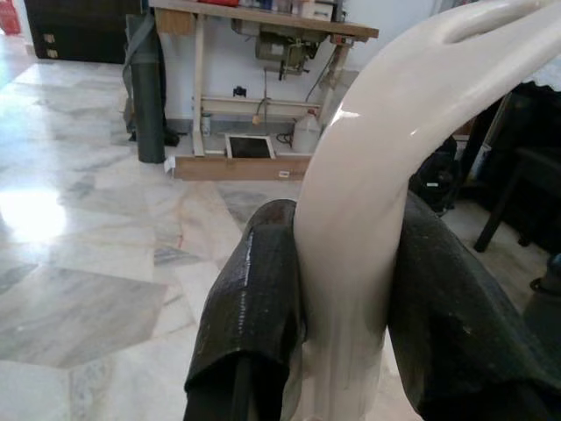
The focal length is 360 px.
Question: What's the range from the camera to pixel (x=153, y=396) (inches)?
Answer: The camera is 30.3 inches from pixel (x=153, y=396).

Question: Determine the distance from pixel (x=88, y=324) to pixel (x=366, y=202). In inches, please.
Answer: Close to 40.0 inches.

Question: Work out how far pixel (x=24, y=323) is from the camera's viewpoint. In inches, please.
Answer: Looks like 34.1 inches.

